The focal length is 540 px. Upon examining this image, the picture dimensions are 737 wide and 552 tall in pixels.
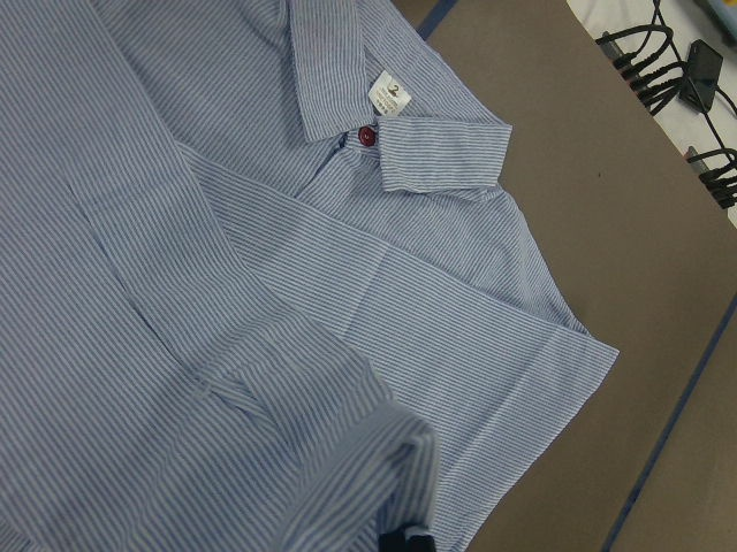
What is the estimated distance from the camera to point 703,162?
0.584 metres

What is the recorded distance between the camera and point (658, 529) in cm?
49.0

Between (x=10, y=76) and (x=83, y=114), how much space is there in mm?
37

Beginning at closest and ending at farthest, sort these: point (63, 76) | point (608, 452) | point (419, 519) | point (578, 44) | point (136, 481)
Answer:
point (419, 519)
point (136, 481)
point (63, 76)
point (578, 44)
point (608, 452)

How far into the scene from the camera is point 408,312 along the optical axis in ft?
1.200

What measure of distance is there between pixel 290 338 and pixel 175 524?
3.52 inches

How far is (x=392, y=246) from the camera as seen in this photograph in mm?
358

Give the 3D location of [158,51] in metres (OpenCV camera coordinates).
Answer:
(-0.116, -0.126, 0.294)

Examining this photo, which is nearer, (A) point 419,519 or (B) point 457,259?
(A) point 419,519

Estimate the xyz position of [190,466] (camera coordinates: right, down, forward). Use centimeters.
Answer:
(-7.5, 7.9, 22.5)

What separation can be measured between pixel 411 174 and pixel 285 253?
0.101 metres

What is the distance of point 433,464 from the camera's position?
0.166m

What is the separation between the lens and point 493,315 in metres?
0.392

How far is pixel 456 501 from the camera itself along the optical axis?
1.259 ft

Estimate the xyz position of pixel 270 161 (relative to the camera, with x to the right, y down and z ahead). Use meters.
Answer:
(-0.059, -0.071, 0.322)

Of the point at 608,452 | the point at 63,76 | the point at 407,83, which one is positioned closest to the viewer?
the point at 63,76

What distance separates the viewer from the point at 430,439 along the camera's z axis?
16.6 cm

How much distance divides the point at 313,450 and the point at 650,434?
390 millimetres

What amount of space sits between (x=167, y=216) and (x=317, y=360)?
11.4 cm

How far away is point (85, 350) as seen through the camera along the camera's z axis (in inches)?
9.66

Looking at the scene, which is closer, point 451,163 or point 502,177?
point 451,163

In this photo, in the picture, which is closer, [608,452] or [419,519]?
[419,519]

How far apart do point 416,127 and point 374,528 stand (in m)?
0.265
